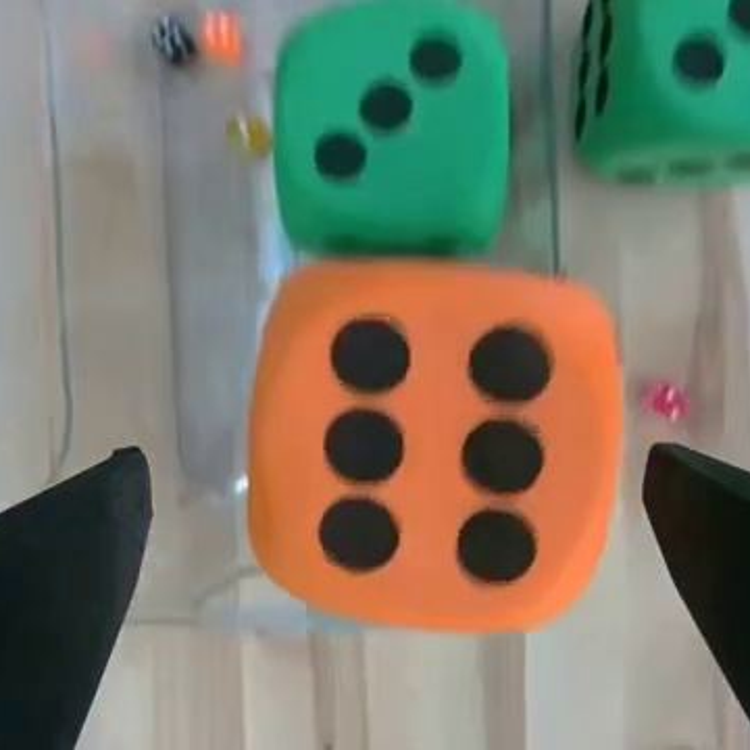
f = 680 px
end effector tip to the top green die near x=390, y=94 distance: 6 inches.
